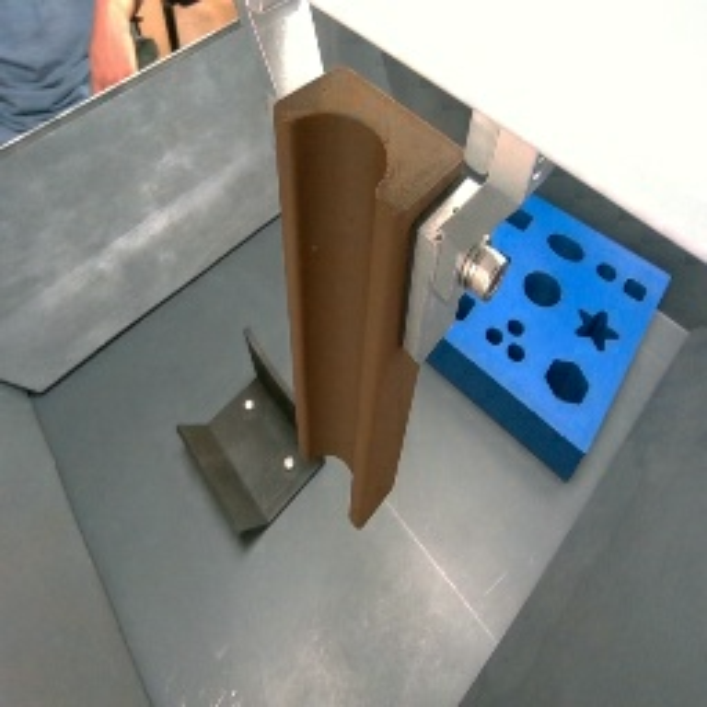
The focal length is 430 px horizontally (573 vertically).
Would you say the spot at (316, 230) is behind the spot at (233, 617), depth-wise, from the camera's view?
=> No
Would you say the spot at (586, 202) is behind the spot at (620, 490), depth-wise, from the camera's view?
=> Yes
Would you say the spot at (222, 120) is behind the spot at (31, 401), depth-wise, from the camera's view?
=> Yes
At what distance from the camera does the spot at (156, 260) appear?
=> ~0.577 metres
